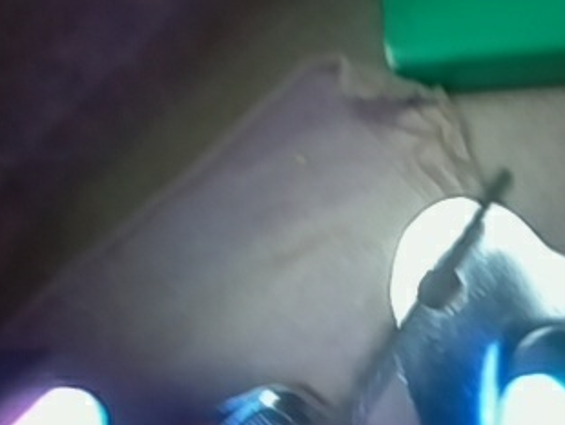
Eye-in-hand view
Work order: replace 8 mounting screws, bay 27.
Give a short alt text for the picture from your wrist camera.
Blurry close-up of shiny metal and a green object
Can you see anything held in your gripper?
No, I can't clearly see anything being held in this blurry view.
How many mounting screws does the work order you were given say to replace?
8 mounting screws
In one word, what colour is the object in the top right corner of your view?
Green
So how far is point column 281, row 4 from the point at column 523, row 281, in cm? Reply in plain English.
~5 cm
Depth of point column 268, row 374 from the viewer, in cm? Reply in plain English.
I'd say 8 cm.
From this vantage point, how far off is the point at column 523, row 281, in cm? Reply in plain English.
Its depth is about 8 cm.
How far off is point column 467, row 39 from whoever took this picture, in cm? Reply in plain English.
It's about 8 cm away.
